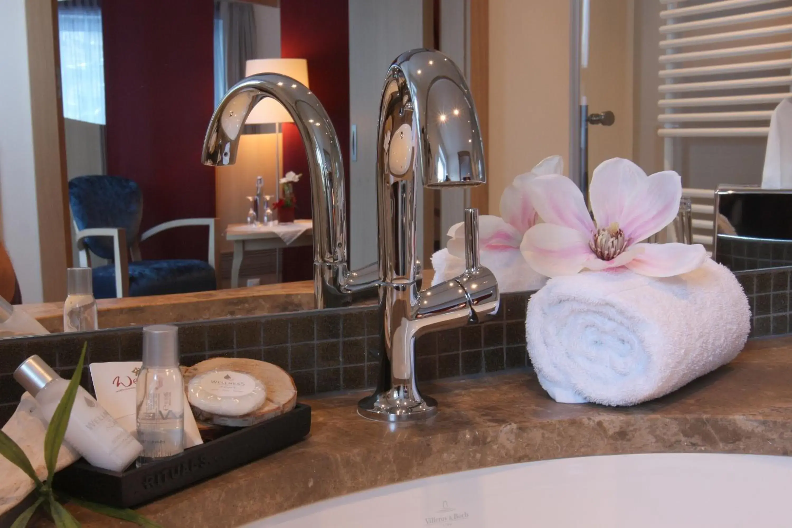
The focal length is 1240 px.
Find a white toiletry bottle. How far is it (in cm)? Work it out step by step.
Position in the image: (161, 394)
Edge pixels: (159, 457), (161, 324)
Apparent size = √((161 − 159)² + (457 − 324)²) = 133 px
Real size ≈ 10.6 cm
Depth = focal length × real size ÷ apparent size = 1240 × 10.6 ÷ 133 = 98.8 cm
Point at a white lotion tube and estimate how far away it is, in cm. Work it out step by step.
Position in the image: (81, 419)
Edge pixels: (20, 365), (131, 463)
Apparent size = √((131 − 20)² + (463 − 365)²) = 148 px
Real size ≈ 11.5 cm
Depth = focal length × real size ÷ apparent size = 1240 × 11.5 ÷ 148 = 96.4 cm
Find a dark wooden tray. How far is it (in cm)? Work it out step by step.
Position in the image: (184, 463)
Edge pixels: (55, 487), (310, 427)
Apparent size = √((310 − 55)² + (487 − 427)²) = 262 px
Real size ≈ 20.9 cm
Depth = focal length × real size ÷ apparent size = 1240 × 20.9 ÷ 262 = 98.9 cm
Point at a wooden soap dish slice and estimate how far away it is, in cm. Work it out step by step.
Position in the image: (260, 373)
Edge pixels: (184, 382), (296, 395)
Apparent size = √((296 − 184)² + (395 − 382)²) = 113 px
Real size ≈ 10.2 cm
Depth = focal length × real size ÷ apparent size = 1240 × 10.2 ÷ 113 = 111.9 cm
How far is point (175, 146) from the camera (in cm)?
122.1
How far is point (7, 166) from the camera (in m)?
1.17
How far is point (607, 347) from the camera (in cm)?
120.9
